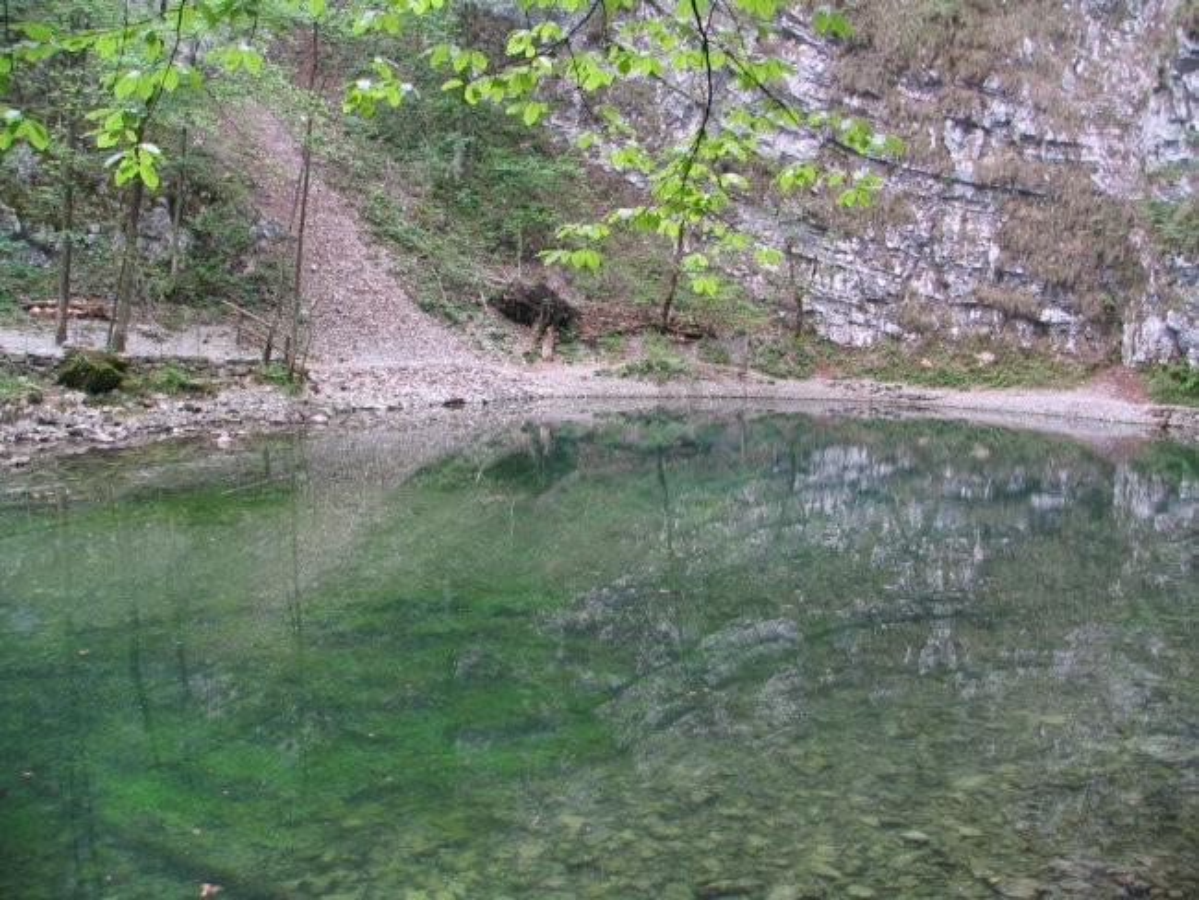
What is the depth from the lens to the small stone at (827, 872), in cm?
424.2
